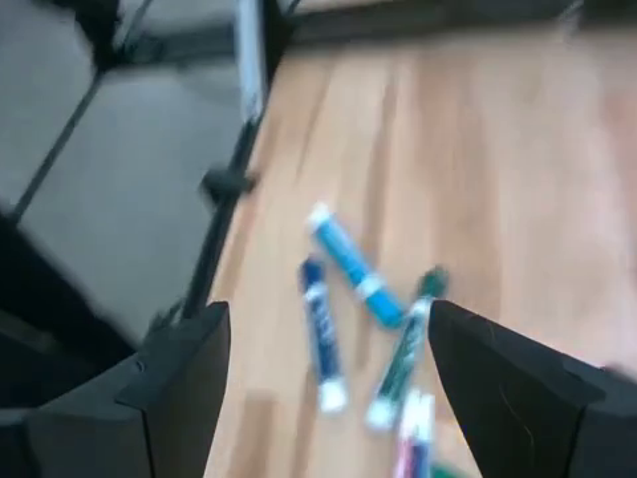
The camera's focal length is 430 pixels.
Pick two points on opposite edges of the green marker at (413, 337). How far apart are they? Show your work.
Actual size ≈ 12.5 cm
Opposite edges: (376, 429), (441, 268)
Size in pixels = √((441 − 376)² + (429 − 268)²) = 174 px
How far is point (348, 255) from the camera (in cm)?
34.2
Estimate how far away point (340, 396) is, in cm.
29.0
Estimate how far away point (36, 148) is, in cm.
184.4
